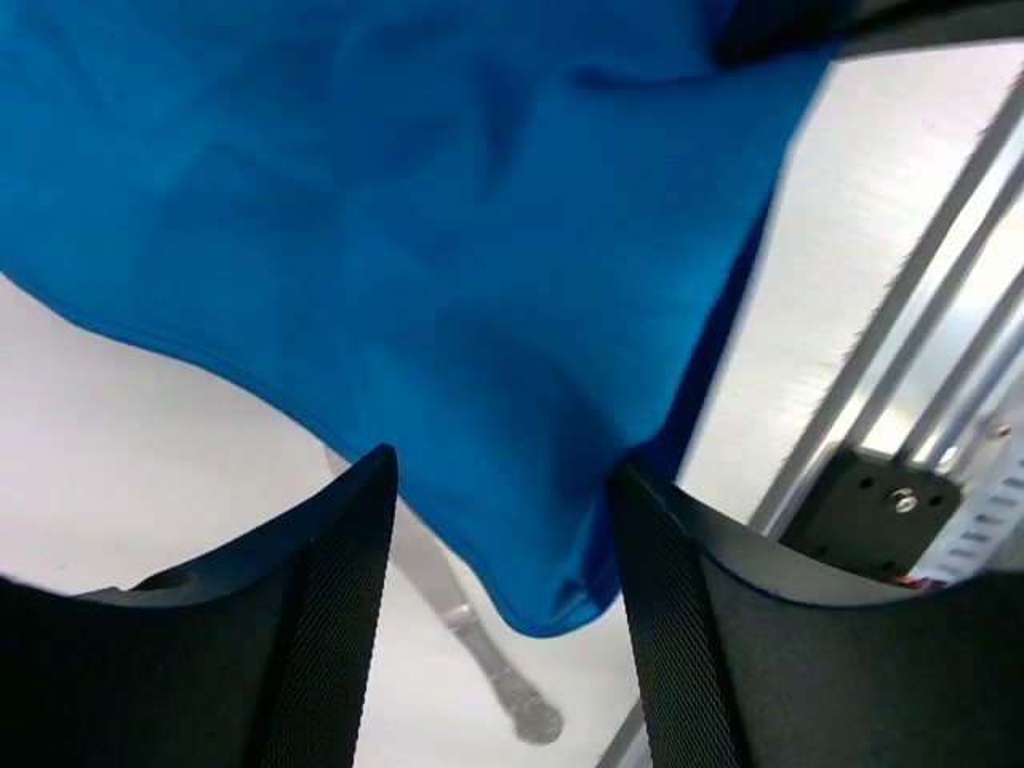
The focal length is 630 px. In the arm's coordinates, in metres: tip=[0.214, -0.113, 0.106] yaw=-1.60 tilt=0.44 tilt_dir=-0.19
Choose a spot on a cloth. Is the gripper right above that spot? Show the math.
Cloth: pixel (445, 224)
Spot straight below the gripper: (481, 325)
Error right in the picture ≈ -0.012 m
Error up in the picture ≈ 0.042 m
Picture right, in the arm's axes = (cos(yaw), sin(yaw)) = (cos(-1.60), sin(-1.60)) = (-0.029, -1.000)
Picture up, in the arm's axes = (-sin(yaw), cos(yaw)) = (1.000, -0.029)
Move = error right * picture right + error up * picture up = -0.012 * (-0.029, -1.000) + 0.042 * (1.000, -0.029) = (0.042, 0.011) m
Target = tip + move = (0.214, -0.113) + (0.042, 0.011) = (0.256, -0.102) m
Distance to move = sqrt(0.042^2 + 0.011^2) = 0.043 m
Lined up (within 0.02 m)? 0.043 >= 0.02, so no
